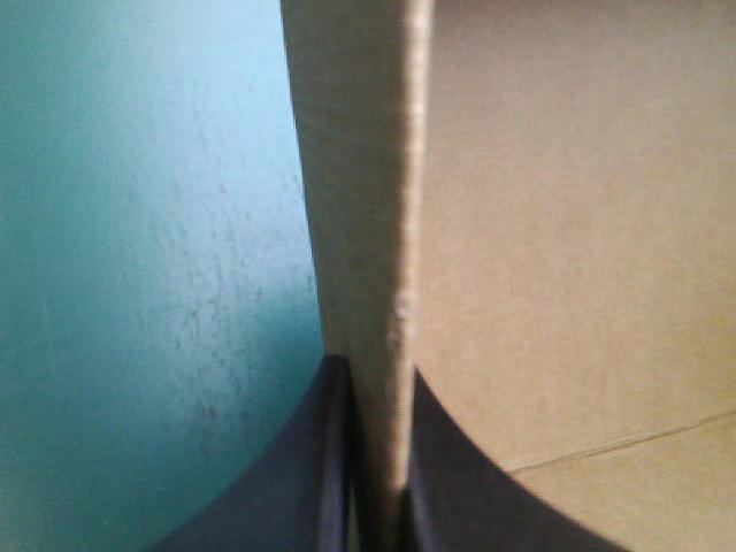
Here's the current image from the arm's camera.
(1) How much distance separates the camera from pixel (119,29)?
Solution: 388 millimetres
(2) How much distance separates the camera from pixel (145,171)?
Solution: 359 millimetres
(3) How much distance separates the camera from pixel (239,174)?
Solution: 375 millimetres
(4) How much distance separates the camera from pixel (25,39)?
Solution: 369 millimetres
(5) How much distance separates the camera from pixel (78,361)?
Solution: 315 millimetres
